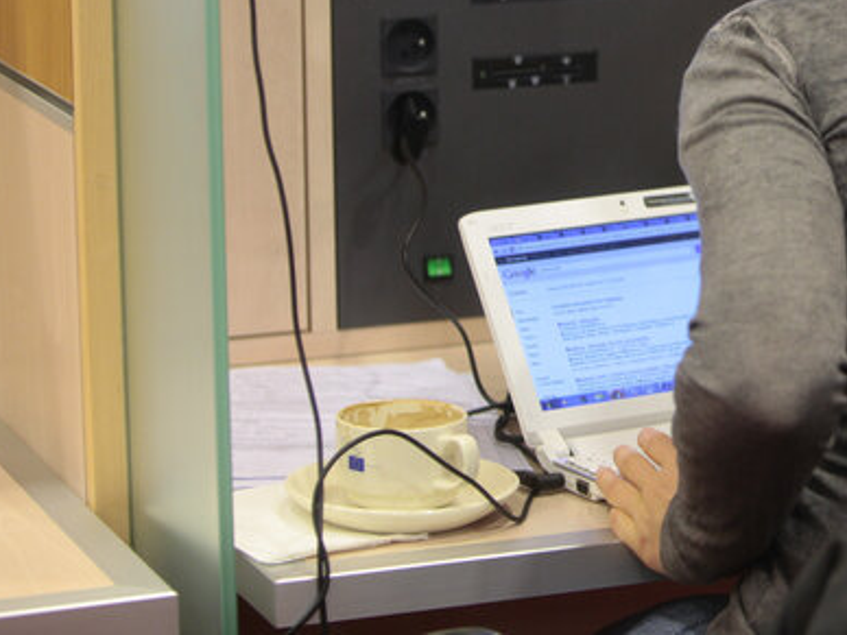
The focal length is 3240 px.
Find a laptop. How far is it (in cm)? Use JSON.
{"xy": [588, 317], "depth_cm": 241.9}
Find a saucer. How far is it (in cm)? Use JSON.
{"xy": [407, 513], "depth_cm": 219.8}
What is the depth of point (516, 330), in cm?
239.2
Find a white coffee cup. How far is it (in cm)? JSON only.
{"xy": [398, 457], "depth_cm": 222.0}
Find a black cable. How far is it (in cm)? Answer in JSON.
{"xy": [422, 289], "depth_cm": 261.4}
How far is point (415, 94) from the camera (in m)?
2.584
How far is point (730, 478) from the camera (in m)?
1.943
